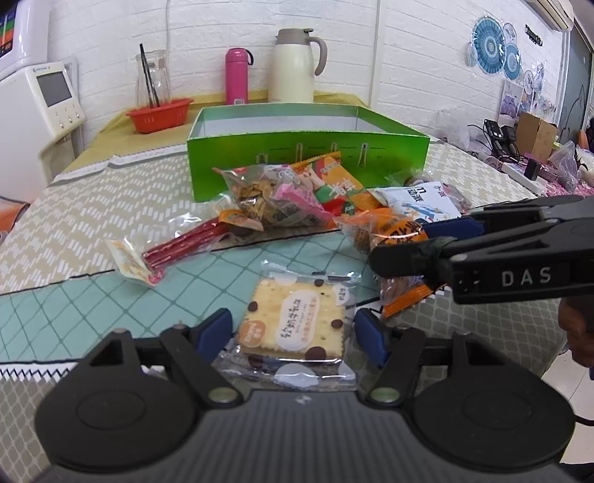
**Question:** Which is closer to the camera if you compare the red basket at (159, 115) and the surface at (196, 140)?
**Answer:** surface at (196, 140)

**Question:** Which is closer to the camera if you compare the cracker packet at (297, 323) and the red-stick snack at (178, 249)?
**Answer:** cracker packet

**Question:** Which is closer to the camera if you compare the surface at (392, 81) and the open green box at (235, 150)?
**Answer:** open green box at (235, 150)

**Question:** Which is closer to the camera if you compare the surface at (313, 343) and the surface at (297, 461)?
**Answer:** surface at (297, 461)

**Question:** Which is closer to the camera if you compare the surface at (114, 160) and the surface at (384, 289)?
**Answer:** surface at (384, 289)

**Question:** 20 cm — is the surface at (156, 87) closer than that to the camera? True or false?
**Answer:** false

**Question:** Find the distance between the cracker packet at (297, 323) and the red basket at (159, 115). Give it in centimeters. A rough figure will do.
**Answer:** 62

